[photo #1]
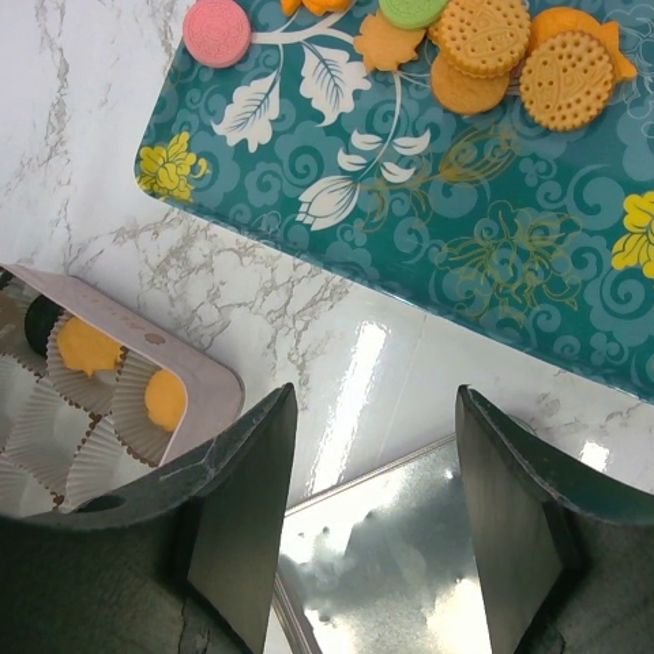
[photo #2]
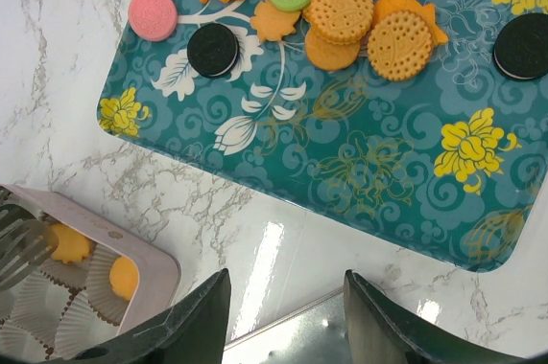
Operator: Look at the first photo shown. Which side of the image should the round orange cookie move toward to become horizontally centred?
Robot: left
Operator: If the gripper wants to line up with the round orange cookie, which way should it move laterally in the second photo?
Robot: right
